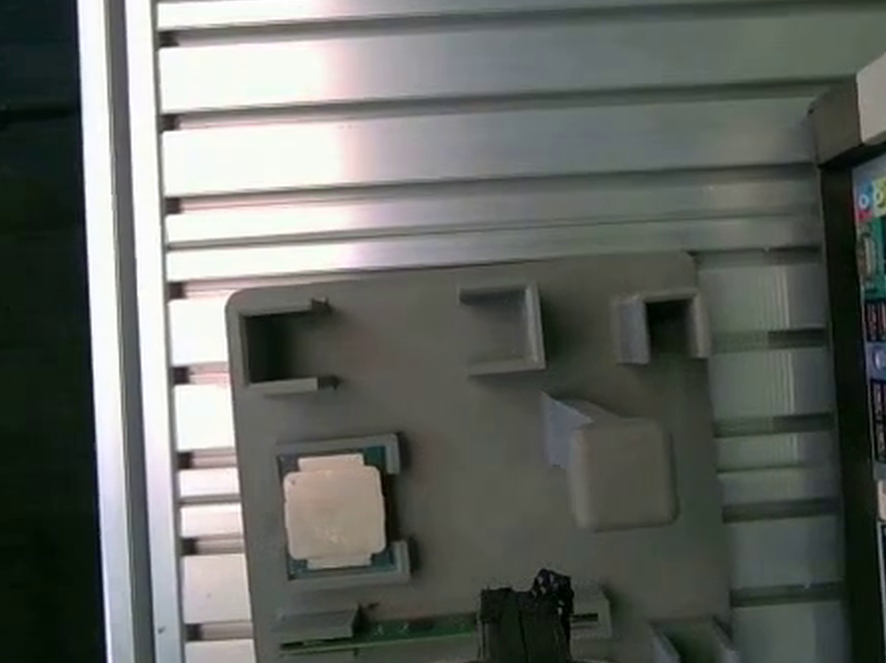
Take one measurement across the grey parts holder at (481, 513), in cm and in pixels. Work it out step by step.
True size ≈ 21.7 cm
Edges: (242, 495), (713, 456)
Size in pixels = sqrt((713 - 242)^2 + (495 - 456)^2) = 473 px
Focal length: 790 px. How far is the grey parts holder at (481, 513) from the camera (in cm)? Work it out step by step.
Distance = focal length * true size / size in pixels = 790 * 21.7 / 473 = 36.2 cm
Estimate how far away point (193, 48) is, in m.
0.372
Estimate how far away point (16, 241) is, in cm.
120.3
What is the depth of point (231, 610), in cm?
36.3
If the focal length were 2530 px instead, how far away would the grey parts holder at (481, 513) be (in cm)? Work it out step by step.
Distance = focal length * true size / size in pixels = 2530 * 21.7 / 473 = 116.1 cm
